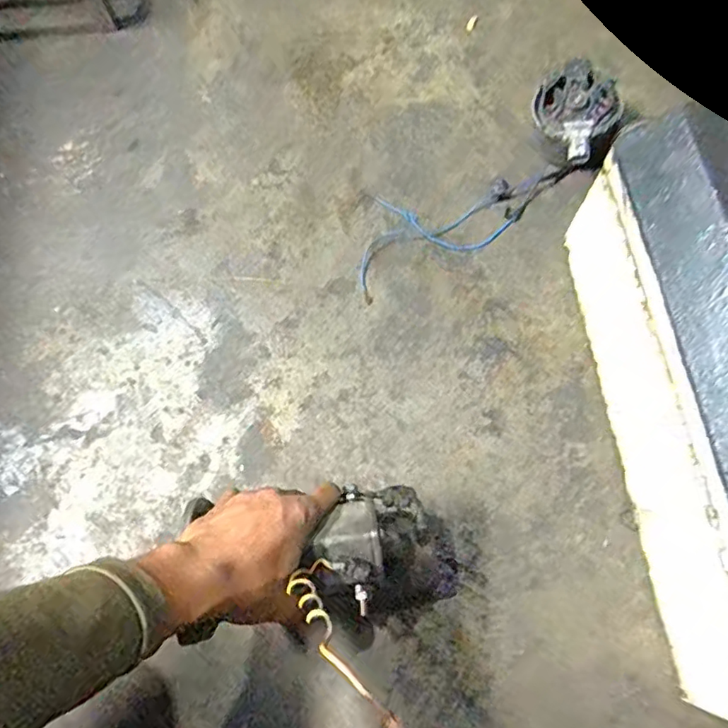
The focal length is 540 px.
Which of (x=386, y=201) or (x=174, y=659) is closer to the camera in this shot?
(x=174, y=659)

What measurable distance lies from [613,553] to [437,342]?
0.278 m

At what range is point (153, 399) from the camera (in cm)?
60.6

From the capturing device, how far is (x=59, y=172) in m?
0.719

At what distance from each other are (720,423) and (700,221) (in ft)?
0.529

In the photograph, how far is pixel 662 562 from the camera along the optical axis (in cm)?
51.4

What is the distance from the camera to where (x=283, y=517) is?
39.1cm

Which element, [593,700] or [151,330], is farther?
[151,330]

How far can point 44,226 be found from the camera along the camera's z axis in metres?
0.683

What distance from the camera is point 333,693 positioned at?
1.644 ft

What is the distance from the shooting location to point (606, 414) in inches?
22.73

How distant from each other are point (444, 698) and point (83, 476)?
424mm

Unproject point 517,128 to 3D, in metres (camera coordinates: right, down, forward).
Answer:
(0.205, -0.315, 0.727)

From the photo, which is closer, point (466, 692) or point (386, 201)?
point (466, 692)

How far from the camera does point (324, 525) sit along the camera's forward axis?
16.72 inches

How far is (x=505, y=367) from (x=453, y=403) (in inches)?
2.84

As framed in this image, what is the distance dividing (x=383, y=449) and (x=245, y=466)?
14.7 centimetres

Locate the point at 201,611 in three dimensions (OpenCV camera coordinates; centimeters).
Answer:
(-9.4, 14.4, 31.6)

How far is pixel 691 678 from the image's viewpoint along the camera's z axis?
0.478 meters

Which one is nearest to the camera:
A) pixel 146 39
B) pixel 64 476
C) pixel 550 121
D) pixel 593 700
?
pixel 593 700

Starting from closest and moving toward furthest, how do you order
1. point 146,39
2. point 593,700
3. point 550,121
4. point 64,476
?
point 593,700 < point 64,476 < point 550,121 < point 146,39

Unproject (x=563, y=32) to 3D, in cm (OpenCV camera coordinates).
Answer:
(29.1, -48.3, 79.2)

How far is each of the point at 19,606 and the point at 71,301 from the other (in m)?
0.474
